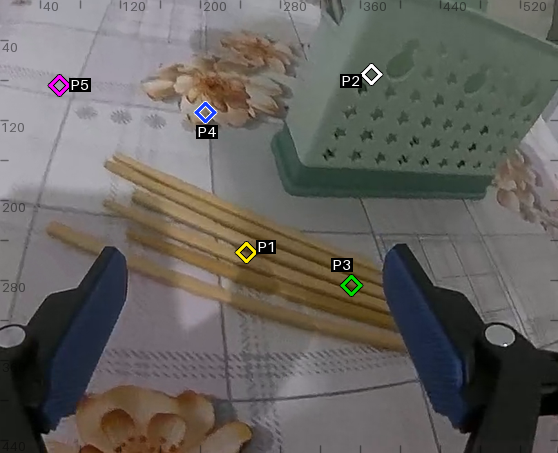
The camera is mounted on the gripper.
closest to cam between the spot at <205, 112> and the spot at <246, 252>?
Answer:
The spot at <246, 252>
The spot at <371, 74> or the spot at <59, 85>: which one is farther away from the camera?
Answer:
The spot at <59, 85>
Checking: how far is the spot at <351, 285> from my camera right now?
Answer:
0.235 meters
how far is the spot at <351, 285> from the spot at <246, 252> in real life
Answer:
0.061 meters
